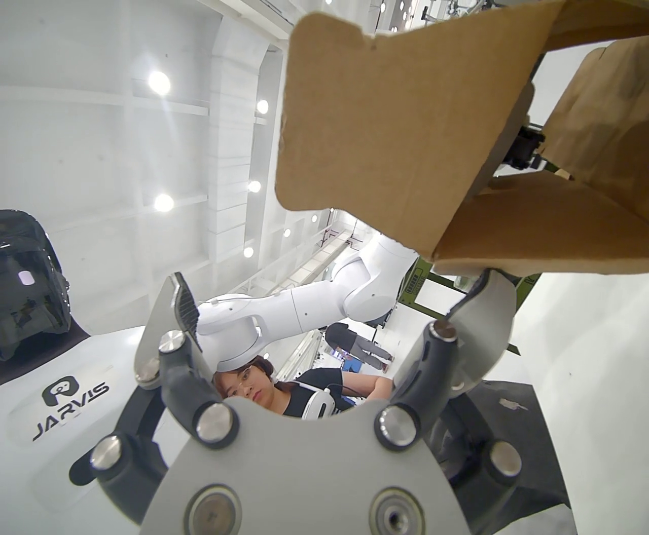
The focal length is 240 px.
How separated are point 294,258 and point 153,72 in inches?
163.51

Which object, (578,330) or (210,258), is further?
(210,258)

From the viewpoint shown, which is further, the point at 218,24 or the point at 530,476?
the point at 218,24

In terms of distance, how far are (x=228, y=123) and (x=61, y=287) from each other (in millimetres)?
4017

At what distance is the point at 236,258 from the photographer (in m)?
4.694

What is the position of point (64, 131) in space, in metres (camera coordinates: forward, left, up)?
(2.396, 2.760, 1.332)

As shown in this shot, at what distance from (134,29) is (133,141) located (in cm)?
125.1

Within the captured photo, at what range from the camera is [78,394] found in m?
0.223

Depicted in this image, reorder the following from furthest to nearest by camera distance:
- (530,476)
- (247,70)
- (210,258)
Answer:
(210,258)
(247,70)
(530,476)

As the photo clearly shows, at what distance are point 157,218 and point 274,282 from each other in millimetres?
2793

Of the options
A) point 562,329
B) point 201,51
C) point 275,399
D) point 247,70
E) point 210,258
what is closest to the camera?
point 562,329

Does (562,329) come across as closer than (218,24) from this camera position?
Yes

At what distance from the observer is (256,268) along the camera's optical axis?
521.9cm

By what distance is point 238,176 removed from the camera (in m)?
4.096

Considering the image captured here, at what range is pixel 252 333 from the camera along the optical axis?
459 millimetres

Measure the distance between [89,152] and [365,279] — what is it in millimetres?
3764

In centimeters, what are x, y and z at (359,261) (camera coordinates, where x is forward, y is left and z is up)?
(45.3, -7.6, -1.2)

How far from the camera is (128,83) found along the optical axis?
8.811ft

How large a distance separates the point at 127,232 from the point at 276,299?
12.724 feet

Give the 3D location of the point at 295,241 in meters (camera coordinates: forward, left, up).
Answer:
(5.875, 0.560, 0.319)

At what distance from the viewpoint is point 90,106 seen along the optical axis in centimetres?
250.3

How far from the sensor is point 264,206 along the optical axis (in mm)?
4578

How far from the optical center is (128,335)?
0.341 m
